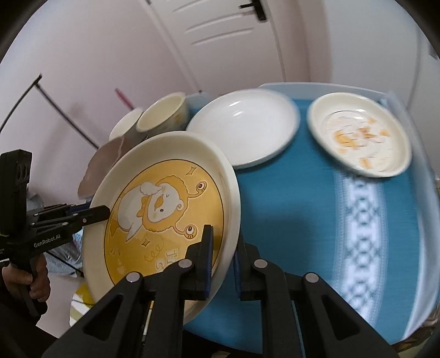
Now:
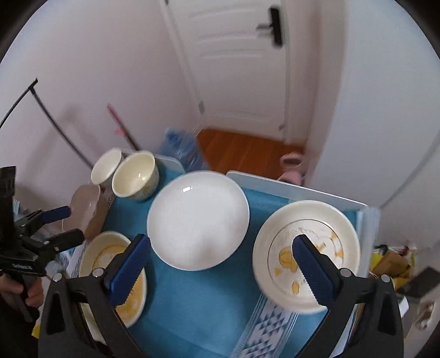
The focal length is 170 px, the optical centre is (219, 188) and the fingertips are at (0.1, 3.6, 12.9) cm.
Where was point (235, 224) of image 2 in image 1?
[283, 119]
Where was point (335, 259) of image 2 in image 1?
[383, 137]
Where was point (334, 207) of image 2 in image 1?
[360, 96]
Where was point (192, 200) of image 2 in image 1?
[233, 112]
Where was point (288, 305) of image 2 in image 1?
[369, 173]
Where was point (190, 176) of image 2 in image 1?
[223, 97]
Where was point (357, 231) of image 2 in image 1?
[388, 112]
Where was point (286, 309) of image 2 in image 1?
[368, 177]
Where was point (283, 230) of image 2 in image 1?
[328, 118]
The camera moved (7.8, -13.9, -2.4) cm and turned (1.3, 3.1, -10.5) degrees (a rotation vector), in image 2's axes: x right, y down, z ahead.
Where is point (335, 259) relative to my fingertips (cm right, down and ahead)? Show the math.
Match in image 1: (383, 137)
Lens distortion: too large to triangulate
Estimated depth ≈ 20.0 cm
Right of the camera ≈ 17.8 cm
Down from the camera ≈ 10.9 cm
From the fingertips = (right, down, depth) − fingertips = (17.8, 10.9, 20.0) − (0.1, 3.6, 12.9) = (17.7, 7.3, 7.1) cm
Is that point where the fingertips would close? no
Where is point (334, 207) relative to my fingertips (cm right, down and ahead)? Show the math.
Match in image 1: (360, 96)
Lens distortion: too large to triangulate
Estimated depth ≈ 24.6 cm
Right of the camera ≈ 20.0 cm
Down from the camera ≈ 3.2 cm
From the fingertips = (right, down, depth) − fingertips = (20.0, 3.2, 24.6) − (0.1, 3.6, 12.9) = (19.9, -0.4, 11.7) cm
Is that point where the fingertips would close? no
